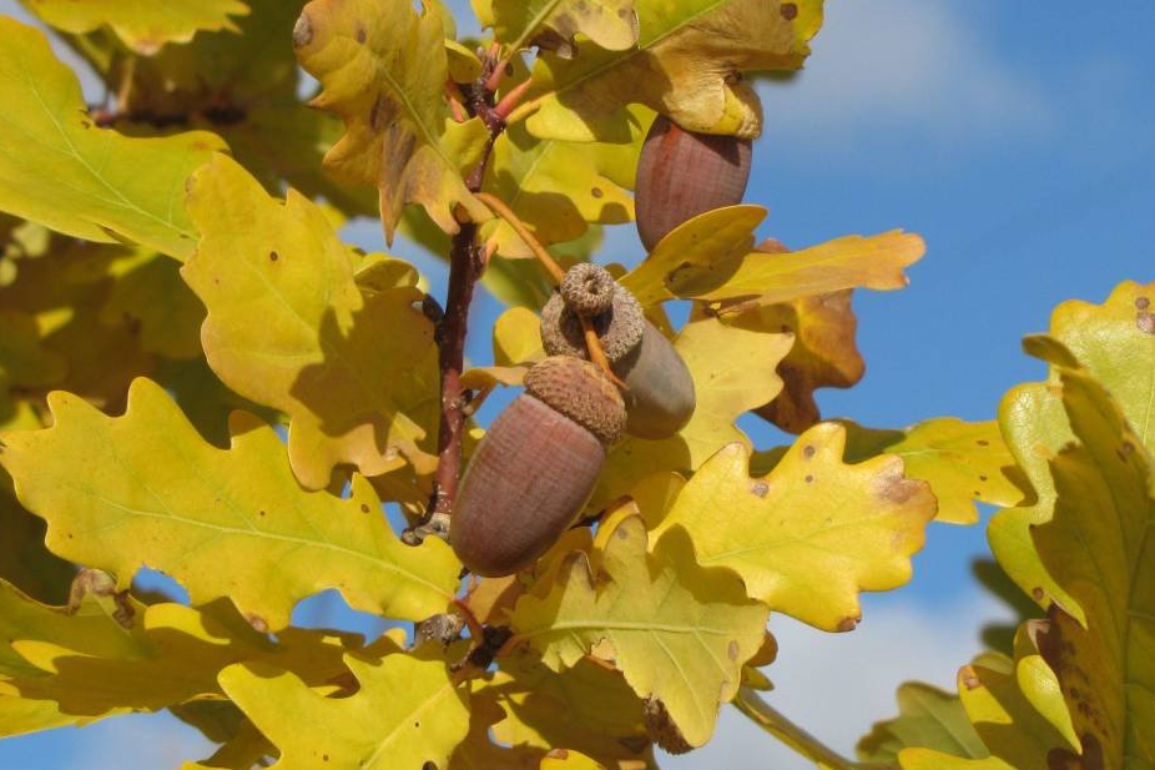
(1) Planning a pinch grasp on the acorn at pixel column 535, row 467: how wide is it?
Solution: 0.6 inches
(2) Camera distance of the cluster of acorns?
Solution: 14.7 inches
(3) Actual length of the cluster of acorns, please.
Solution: 2.5 inches
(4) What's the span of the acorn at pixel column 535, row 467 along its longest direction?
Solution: 1.2 inches
